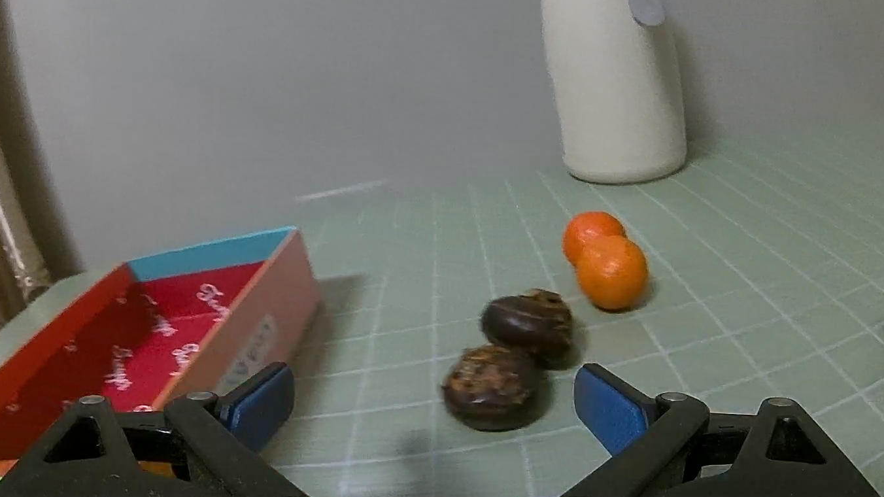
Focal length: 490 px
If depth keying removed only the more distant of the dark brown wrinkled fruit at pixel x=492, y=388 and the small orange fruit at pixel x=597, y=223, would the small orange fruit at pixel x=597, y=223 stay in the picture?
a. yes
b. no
b
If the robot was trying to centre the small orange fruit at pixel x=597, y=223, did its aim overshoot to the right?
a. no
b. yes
a
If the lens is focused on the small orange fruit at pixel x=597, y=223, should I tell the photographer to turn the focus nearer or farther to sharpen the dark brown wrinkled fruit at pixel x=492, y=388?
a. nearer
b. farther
a
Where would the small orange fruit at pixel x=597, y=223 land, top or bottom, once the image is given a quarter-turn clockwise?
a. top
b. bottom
b
